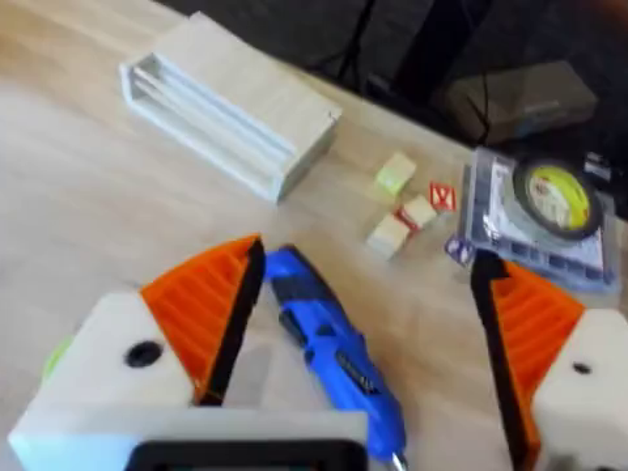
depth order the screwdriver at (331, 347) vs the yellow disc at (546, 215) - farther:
yellow disc
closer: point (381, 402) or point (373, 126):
point (381, 402)
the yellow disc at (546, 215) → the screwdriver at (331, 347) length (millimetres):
295
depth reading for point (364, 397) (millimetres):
385
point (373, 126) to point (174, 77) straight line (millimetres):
225
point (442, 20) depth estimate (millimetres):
1383
